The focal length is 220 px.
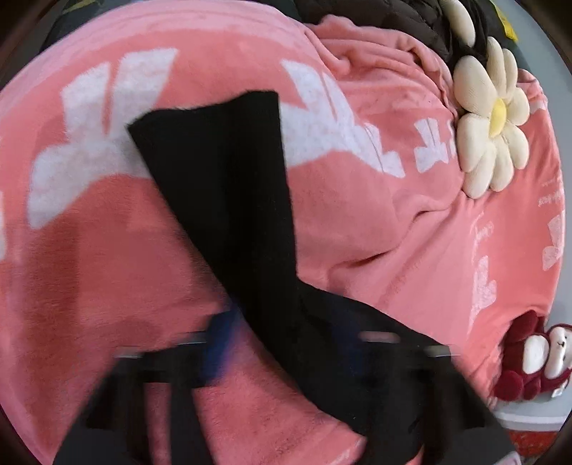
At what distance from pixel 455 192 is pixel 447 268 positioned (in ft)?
0.635

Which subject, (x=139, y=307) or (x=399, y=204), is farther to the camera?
(x=399, y=204)

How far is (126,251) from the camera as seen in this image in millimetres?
98

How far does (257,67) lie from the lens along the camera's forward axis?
0.118m

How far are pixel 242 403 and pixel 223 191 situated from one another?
0.432ft

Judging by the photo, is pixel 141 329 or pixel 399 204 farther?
pixel 399 204

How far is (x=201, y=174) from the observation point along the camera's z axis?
110 mm

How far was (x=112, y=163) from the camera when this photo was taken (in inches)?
3.54

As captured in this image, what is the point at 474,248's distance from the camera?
48.5cm

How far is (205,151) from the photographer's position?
0.109m

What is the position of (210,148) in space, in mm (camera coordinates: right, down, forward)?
(-42, -50, 110)

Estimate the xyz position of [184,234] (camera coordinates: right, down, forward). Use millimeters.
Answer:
(-58, -3, 116)

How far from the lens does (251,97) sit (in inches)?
4.28

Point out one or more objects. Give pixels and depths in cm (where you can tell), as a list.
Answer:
- blanket (375, 233): 18.0 cm
- cream daisy cushion (490, 122)

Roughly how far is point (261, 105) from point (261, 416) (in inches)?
7.78

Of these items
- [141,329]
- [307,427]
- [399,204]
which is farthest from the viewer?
[399,204]

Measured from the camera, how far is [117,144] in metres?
0.090

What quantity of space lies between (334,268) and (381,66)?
0.320 meters
